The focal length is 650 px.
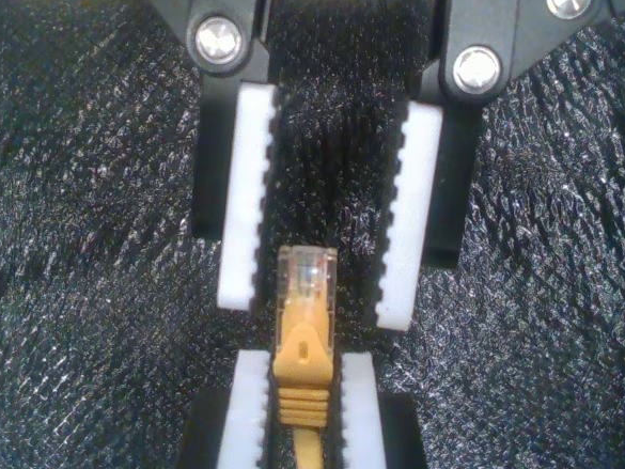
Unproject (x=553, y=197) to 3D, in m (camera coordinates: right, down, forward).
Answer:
(0.151, -0.023, 0.411)

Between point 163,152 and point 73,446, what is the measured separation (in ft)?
0.82

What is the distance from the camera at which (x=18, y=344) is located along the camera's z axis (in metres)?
0.42

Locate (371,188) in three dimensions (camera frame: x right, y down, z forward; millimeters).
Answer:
(38, -29, 417)

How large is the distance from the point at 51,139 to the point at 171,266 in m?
0.12

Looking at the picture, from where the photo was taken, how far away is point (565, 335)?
0.41 m

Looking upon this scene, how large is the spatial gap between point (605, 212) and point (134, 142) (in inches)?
11.90

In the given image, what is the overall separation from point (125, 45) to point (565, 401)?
0.36 meters

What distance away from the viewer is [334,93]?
42.2 cm

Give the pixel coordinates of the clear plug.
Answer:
(307, 277)

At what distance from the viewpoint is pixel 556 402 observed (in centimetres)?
40.3

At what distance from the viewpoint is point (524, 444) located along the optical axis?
207 mm

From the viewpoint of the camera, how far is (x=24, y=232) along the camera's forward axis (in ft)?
1.39

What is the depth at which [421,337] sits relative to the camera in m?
0.41

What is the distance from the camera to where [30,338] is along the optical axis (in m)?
0.42
